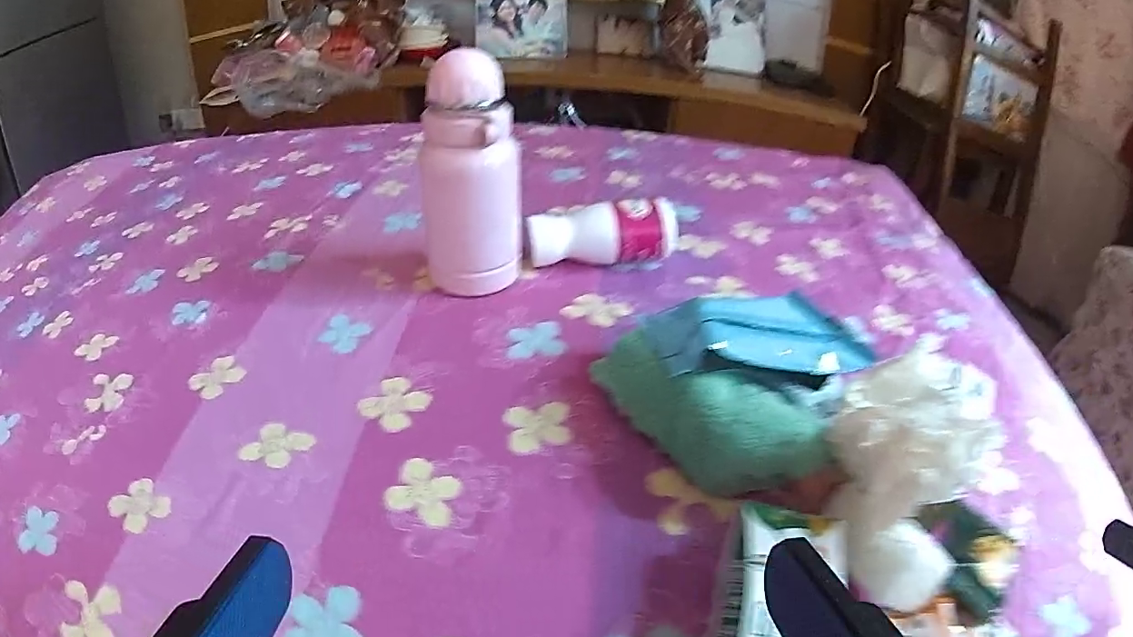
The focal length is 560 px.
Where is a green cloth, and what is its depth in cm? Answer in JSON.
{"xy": [734, 437], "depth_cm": 23.6}
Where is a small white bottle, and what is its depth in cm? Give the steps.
Location: (608, 232)
Endpoints: (599, 204), (606, 264)
Size in the image = sqrt((606 - 599)^2 + (264 - 204)^2) = 60 px
Actual size ≈ 4.6 cm
Depth = focal length * actual size / size in the image = 560 * 4.6 / 60 = 42.9 cm
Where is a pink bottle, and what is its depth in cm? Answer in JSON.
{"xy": [472, 154], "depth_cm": 32.2}
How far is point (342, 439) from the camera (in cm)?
29.1
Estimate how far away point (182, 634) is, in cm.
7.0
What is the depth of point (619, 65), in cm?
132.4
